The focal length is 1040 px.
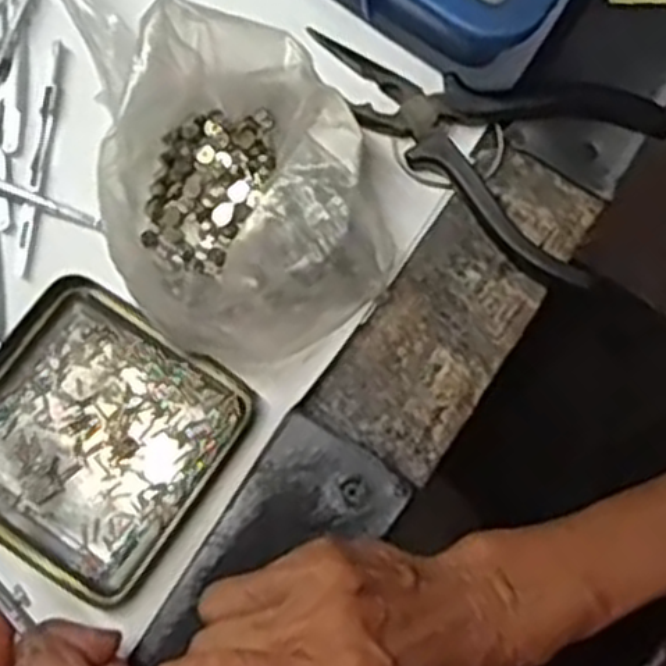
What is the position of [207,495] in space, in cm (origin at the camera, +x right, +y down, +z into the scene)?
(-4.7, 6.1, 39.9)

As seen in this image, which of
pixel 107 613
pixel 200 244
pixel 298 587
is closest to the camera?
pixel 298 587

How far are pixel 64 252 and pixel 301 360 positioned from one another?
4.23 inches

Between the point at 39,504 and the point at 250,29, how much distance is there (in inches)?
7.70

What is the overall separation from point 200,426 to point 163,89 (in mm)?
129

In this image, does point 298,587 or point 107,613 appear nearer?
point 298,587

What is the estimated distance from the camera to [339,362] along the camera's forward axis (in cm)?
41.3

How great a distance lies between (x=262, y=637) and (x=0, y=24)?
283 millimetres

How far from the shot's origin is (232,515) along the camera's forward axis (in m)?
0.391

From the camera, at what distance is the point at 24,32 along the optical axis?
44.6 cm

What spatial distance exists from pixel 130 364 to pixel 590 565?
0.623 ft

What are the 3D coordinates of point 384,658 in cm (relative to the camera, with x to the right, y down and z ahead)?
(1.6, 9.9, 32.4)

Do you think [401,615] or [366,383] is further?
[366,383]

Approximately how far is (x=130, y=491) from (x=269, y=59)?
17.3 centimetres

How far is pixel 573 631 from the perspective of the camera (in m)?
0.370

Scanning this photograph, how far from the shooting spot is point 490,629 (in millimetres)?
362

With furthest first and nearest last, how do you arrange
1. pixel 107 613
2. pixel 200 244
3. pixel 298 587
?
1. pixel 200 244
2. pixel 107 613
3. pixel 298 587

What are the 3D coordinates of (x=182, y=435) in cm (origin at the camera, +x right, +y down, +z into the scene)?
(-5.8, 4.0, 40.6)

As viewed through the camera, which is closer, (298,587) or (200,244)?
(298,587)

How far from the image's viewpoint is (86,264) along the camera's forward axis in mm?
424

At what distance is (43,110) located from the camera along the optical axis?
0.434 meters

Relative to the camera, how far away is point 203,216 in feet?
1.391
